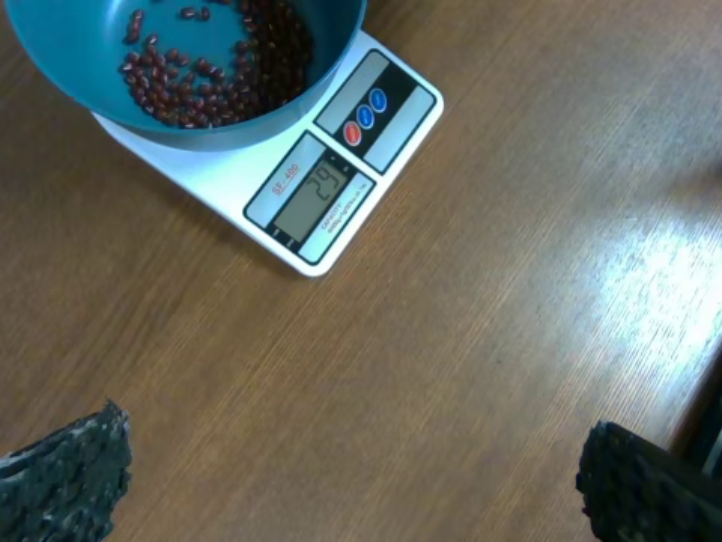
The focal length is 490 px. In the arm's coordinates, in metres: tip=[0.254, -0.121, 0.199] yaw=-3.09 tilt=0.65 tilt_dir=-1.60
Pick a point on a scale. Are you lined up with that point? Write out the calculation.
Scale: at (297, 187)
Going straight down, the gripper lands at: (338, 390)
Offset right in the image ≈ -0.030 m
Offset up in the image ≈ 0.123 m
Image right, in the arm's axes = (cos(yaw), sin(yaw)) = (cos(-3.09), sin(-3.09)) = (-0.999, -0.052)
Image up, in the arm's axes = (-sin(yaw), cos(yaw)) = (0.052, -0.999)
Move = offset right * image right + offset up * image up = -0.030 * (-0.999, -0.052) + 0.123 * (0.052, -0.999) = (0.036, -0.121) m
Goal = tip + move = (0.254, -0.121) + (0.036, -0.121) = (0.290, -0.242) m
Length of the move = sqrt(0.036^2 + (-0.121)^2) = 0.126 m
Lined up (within 0.02 m)? 0.126 >= 0.02, so no
